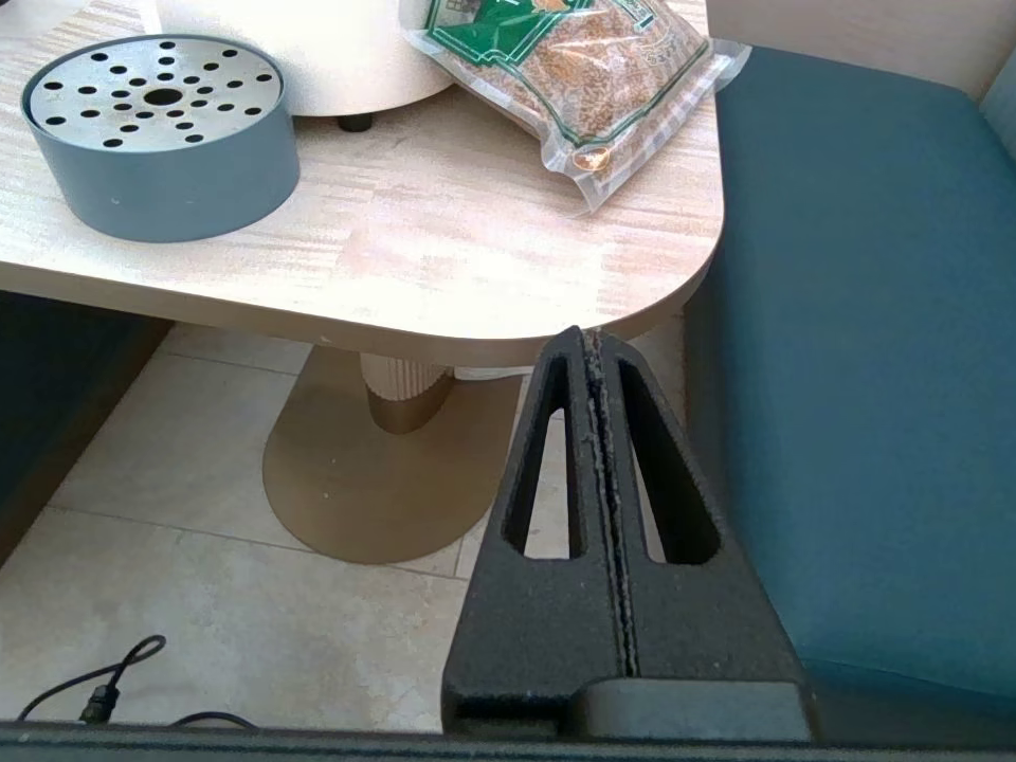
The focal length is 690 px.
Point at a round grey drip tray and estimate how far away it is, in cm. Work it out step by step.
Position in the image: (157, 114)
Opposite edges: (47, 159), (288, 116)
Size in the image = sqrt((288 - 47)^2 + (159 - 116)^2) = 245 px
Physical size ≈ 11.1 cm
Depth = focal length * physical size / size in the image = 690 * 11.1 / 245 = 31.3 cm
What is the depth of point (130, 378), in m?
1.124
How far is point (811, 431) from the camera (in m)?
0.699
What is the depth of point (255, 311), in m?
0.316
